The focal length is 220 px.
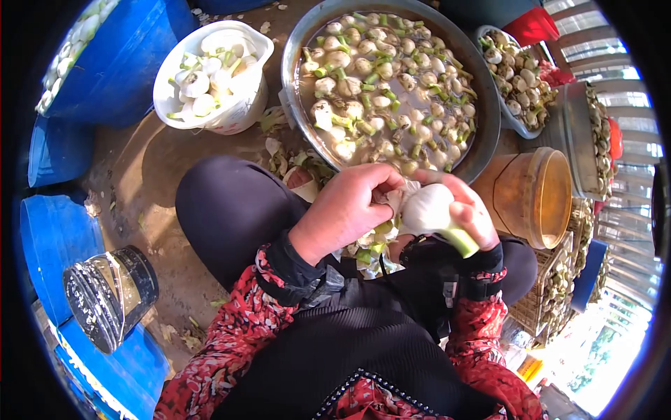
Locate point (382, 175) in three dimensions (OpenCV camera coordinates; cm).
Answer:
(4.4, -4.0, 23.2)

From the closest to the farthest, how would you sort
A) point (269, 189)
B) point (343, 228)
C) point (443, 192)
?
point (343, 228), point (443, 192), point (269, 189)

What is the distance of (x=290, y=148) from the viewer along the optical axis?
0.601m

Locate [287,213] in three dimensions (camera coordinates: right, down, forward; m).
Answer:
(-0.074, 0.002, 0.286)

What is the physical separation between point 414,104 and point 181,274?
0.937 metres

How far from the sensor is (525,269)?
0.275 metres

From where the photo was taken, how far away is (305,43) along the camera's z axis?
411 millimetres

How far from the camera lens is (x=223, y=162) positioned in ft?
0.688

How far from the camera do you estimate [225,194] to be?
0.208m

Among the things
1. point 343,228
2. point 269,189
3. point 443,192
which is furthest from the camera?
point 269,189

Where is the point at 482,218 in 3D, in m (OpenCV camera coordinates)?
(0.183, 0.008, 0.236)

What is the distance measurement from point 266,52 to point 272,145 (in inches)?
10.96

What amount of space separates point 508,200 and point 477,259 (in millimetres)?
368

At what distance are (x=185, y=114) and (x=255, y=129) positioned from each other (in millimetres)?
247

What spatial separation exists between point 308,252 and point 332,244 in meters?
0.025

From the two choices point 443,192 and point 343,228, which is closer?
point 343,228

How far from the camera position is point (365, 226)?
0.222 meters

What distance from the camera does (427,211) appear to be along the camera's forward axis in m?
0.223

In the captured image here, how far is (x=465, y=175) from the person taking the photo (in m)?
0.564

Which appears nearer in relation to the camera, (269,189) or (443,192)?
(443,192)

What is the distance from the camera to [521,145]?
27.68 inches

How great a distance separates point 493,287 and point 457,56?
680mm
